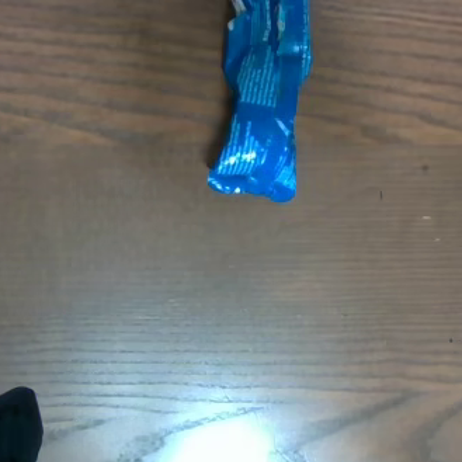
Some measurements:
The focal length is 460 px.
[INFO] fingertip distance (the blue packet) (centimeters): 23.7
